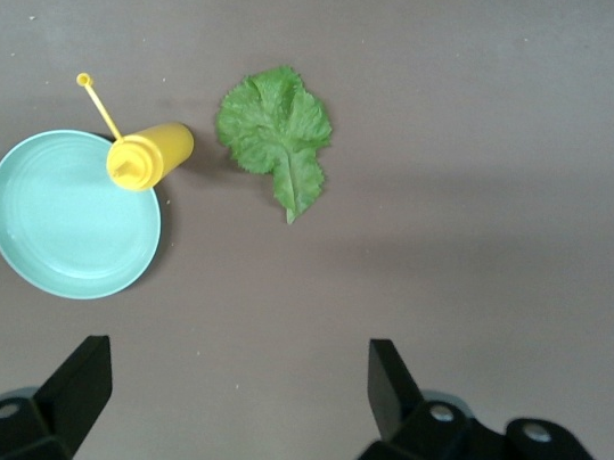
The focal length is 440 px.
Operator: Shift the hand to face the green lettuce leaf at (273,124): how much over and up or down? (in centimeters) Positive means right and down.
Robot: 1.5, -9.2
